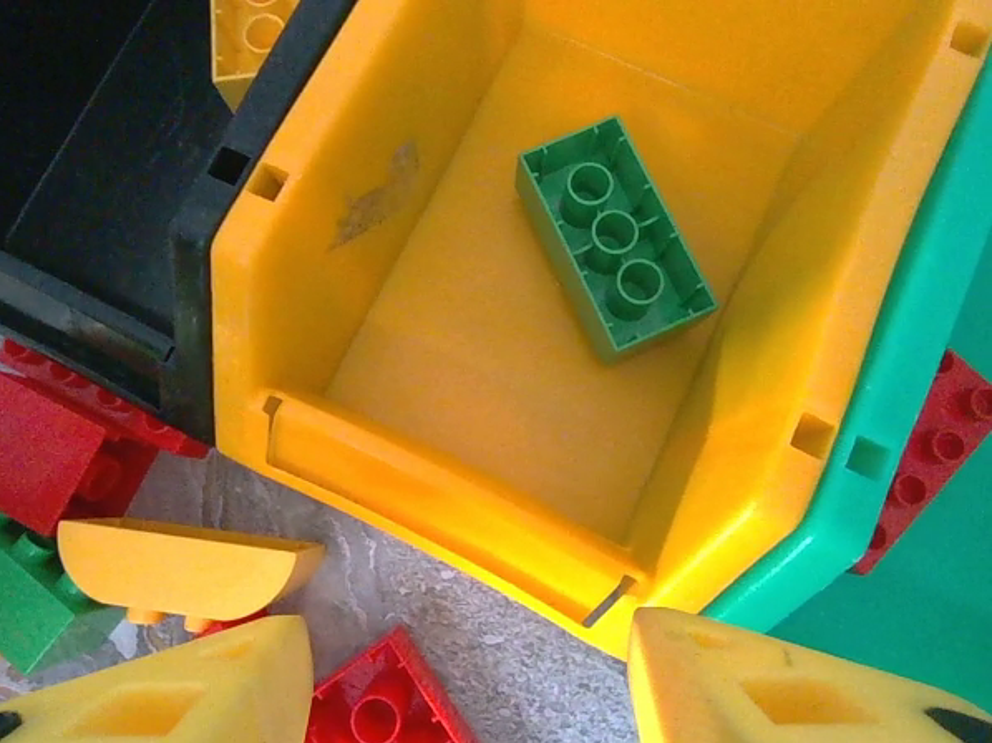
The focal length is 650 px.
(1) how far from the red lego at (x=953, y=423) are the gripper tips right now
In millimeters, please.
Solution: about 155 mm
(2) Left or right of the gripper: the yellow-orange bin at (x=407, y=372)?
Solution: left
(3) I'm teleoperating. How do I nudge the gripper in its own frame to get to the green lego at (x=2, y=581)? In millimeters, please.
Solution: left 120 mm; down 42 mm; forward 61 mm
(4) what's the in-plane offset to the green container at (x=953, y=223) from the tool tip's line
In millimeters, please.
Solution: right 92 mm; up 50 mm
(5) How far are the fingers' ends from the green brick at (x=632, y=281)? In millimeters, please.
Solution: about 128 mm
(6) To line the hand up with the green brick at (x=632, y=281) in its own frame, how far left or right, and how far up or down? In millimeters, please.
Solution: right 49 mm; up 22 mm
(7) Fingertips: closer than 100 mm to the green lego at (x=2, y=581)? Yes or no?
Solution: no
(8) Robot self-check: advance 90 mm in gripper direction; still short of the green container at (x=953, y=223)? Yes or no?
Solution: no
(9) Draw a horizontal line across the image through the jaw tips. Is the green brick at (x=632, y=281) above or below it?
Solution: above
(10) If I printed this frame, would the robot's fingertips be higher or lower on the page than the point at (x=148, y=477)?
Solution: lower
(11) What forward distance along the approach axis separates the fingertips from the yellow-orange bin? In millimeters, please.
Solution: about 113 mm
